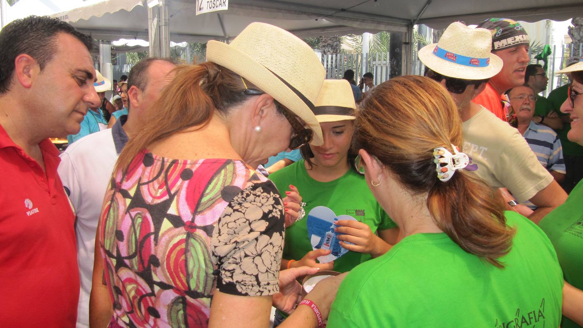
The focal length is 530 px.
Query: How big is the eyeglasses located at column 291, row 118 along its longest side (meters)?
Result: 0.184 m
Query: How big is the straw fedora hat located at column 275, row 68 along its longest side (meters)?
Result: 0.276 m
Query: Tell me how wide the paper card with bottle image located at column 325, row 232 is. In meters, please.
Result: 0.151 m
